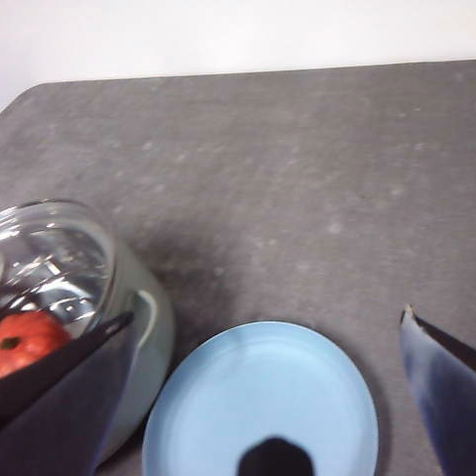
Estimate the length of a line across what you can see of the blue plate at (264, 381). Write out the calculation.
Actual size ≈ 19.2 cm
Opposite edges: (158, 399), (371, 399)
Size in the image = 371 - 158 = 213 px
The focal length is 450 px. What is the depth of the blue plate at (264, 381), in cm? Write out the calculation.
Depth = focal length × actual size / size in the image = 450 × 19.2 / 213 = 40.6 cm
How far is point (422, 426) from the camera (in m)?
0.369
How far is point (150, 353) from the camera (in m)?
0.397
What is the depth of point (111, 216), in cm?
63.8
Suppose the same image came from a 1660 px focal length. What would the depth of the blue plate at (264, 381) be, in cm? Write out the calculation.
Depth = focal length × actual size / size in the image = 1660 × 19.2 / 213 = 149.6 cm
